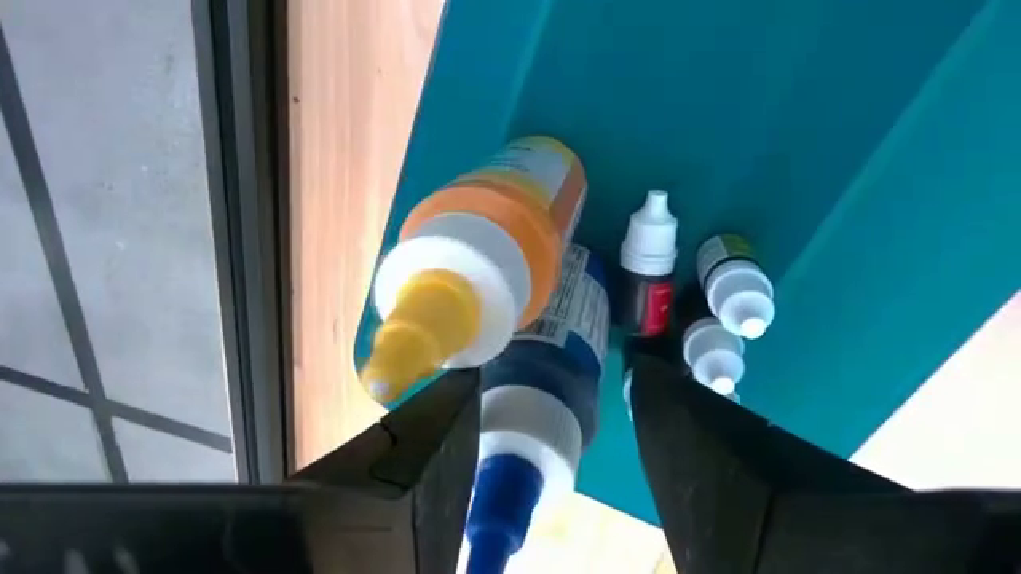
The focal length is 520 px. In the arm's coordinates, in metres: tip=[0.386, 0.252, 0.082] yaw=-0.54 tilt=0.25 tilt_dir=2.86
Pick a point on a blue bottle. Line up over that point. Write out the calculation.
Blue bottle: pixel (533, 423)
Where the gripper would land: (574, 344)
Gap right in the image ≈ -0.005 m
Gap up in the image ≈ -0.005 m
Image right, in the arm's axes = (cos(yaw), sin(yaw)) = (cos(-0.54), sin(-0.54)) = (0.858, -0.514)
Image up, in the arm's axes = (-sin(yaw), cos(yaw)) = (0.514, 0.858)
Move = gap right · image right + gap up · image up = -0.005 · (0.858, -0.514) + (-0.005) · (0.514, 0.858) = (-0.007, -0.002) m
Target = tip + move = (0.386, 0.252) + (-0.007, -0.002) = (0.379, 0.250) m
Length of the move = √((-0.007)² + (-0.002)²) = 0.007 m
Lined up already (within 0.02 m)? 0.007 < 0.02, so yes
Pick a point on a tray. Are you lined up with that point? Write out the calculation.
Tray: pixel (768, 129)
Where the gripper would land: (574, 344)
Gap right in the image ≈ 0.047 m
Gap up in the image ≈ 0.044 m
Image right, in the arm's axes = (cos(yaw), sin(yaw)) = (cos(-0.54), sin(-0.54)) = (0.858, -0.514)
Image up, in the arm's axes = (-sin(yaw), cos(yaw)) = (0.514, 0.858)
Move = gap right · image right + gap up · image up = 0.047 · (0.858, -0.514) + 0.044 · (0.514, 0.858) = (0.063, 0.014) m
Target = tip + move = (0.386, 0.252) + (0.063, 0.014) = (0.449, 0.266) m
Length of the move = √(0.063² + 0.014²) = 0.065 m
Lined up (within 0.02 m)? 0.065 ≥ 0.02, so no
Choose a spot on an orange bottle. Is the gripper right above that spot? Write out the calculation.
Orange bottle: pixel (488, 262)
Where the gripper would land: (574, 344)
Gap right in the image ≈ -0.013 m
Gap up in the image ≈ 0.030 m
Image right, in the arm's axes = (cos(yaw), sin(yaw)) = (cos(-0.54), sin(-0.54)) = (0.858, -0.514)
Image up, in the arm's axes = (-sin(yaw), cos(yaw)) = (0.514, 0.858)
Move = gap right · image right + gap up · image up = -0.013 · (0.858, -0.514) + 0.030 · (0.514, 0.858) = (0.004, 0.032) m
Target = tip + move = (0.386, 0.252) + (0.004, 0.032) = (0.390, 0.284) m
Length of the move = √(0.004² + 0.032²) = 0.032 m
Lined up (within 0.02 m)? 0.032 ≥ 0.02, so no
